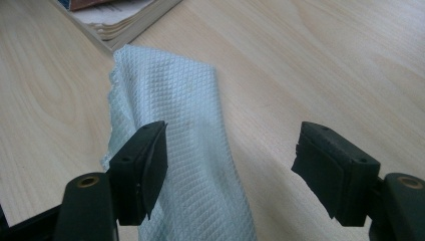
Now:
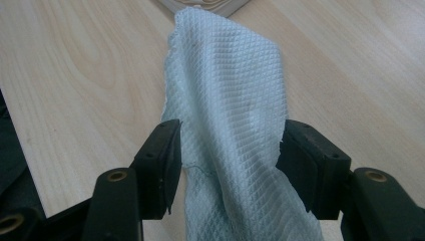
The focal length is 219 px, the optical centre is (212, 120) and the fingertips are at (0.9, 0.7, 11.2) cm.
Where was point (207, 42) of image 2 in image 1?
[141, 75]
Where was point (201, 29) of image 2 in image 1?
[136, 64]
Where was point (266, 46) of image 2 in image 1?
[199, 70]
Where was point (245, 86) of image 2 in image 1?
[183, 108]
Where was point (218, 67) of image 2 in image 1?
[151, 96]
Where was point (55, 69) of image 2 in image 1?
[22, 112]
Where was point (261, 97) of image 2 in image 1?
[198, 116]
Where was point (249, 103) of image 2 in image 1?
[188, 123]
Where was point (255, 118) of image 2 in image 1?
[194, 136]
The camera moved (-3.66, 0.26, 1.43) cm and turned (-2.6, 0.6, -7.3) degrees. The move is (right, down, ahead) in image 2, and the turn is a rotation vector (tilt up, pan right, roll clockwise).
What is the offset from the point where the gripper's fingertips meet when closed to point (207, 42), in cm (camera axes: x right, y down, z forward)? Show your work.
Match in image 1: (141, 75)
Lens distortion: small
Without the rotation = (141, 75) rotated by (2.6, -0.6, 7.3) degrees = (145, 55)
Parallax in x = 145 - 207 = -62 px
Pixels from centre = 145 - 212 = -67 px
Depth = (focal length · move right - pixels from centre · move ahead) / parallax = (219 · (-3.66) - (-67) · 1.43) / (-62) = (-801.54 - (-95.81)) / (-62) = -705.73 / (-62) = 11.4 cm
Right of the camera = (x - centre x) · depth / focal length = (207 - 212) · 11.4 / 219 = -0.3 cm
Down from the camera = (y - centre y) · depth / focal length = (42 - 120) · 11.4 / 219 = -4.1 cm
Offset = (right, down, depth) - fingertips = (-0.3, -4.1, 11.4) - (0.9, 0.7, 11.2) = (-1.2, -4.8, 0.2) cm
Between the fingers? no
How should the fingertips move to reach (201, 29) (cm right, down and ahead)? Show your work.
Match in image 1: (136, 64)
Lens distortion: small
Without the rotation = (136, 64) rotated by (2.6, -0.6, 7.3) degrees = (141, 44)
Parallax in x = 141 - 201 = -60 px
Pixels from centre = 141 - 212 = -71 px
Depth = (focal length · move right - pixels from centre · move ahead) / parallax = (219 · (-3.66) - (-71) · 1.43) / (-60) = (-801.54 - (-101.53)) / (-60) = -700.01 / (-60) = 11.7 cm
Right of the camera = (x - centre x) · depth / focal length = (201 - 212) · 11.7 / 219 = -0.6 cm
Down from the camera = (y - centre y) · depth / focal length = (29 - 120) · 11.7 / 219 = -4.9 cm
Offset = (right, down, depth) - fingertips = (-0.6, -4.9, 11.7) - (0.9, 0.7, 11.2) = (-1.5, -5.6, 0.5) cm
Between the fingers? no
